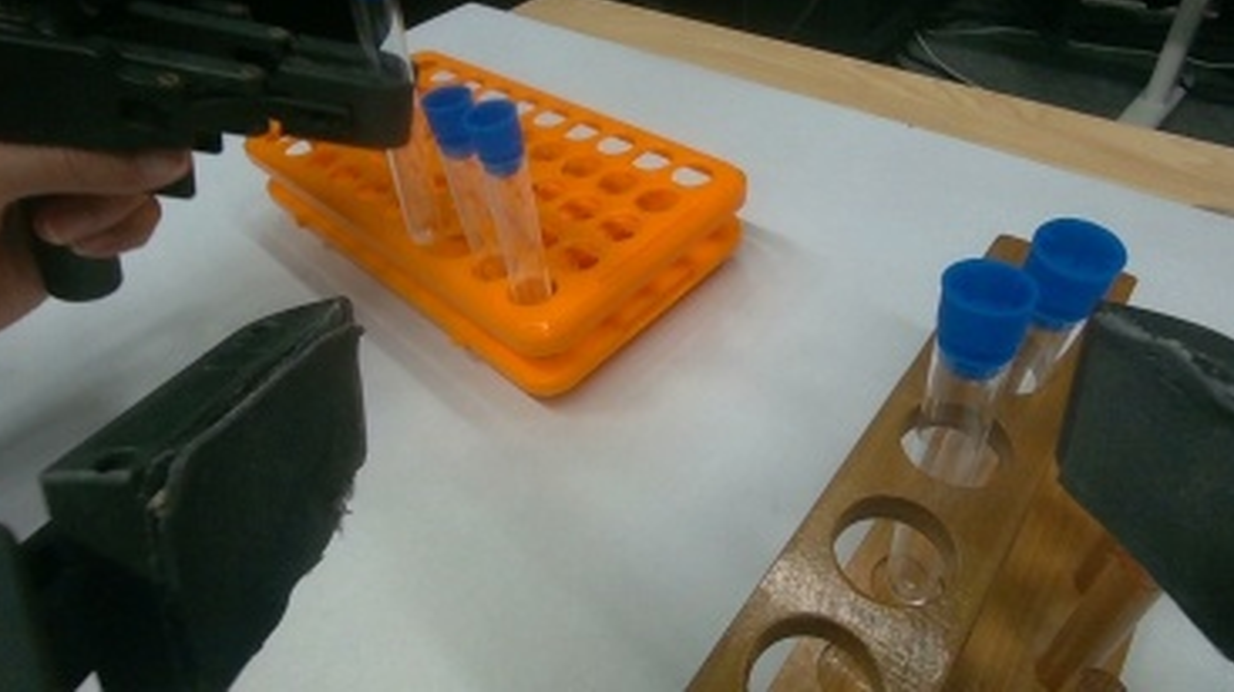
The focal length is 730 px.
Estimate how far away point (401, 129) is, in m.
0.235
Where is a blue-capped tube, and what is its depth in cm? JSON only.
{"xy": [495, 129], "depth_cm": 21.1}
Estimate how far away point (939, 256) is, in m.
0.324
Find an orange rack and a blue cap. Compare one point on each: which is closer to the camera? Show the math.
Orange rack: pixel (637, 196), depth ≈ 30.0 cm
Blue cap: pixel (1077, 250), depth ≈ 13.8 cm
Depths: 13.8 < 30.0
Closer: blue cap
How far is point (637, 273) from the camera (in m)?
0.272
